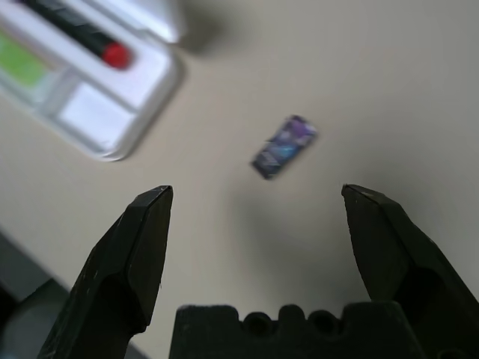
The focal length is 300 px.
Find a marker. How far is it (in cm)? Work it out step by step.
Location: (114, 54)
Endpoints: (71, 37), (84, 18)
Size in the image = sqrt((84 - 71)**2 + (37 - 18)**2) = 23 px
Physical size ~ 1.5 cm
Distance = focal length * physical size / size in the image = 300 * 1.5 / 23 = 19.6 cm
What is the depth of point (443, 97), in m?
0.175
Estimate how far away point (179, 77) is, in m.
0.194
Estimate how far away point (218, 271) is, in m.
0.183
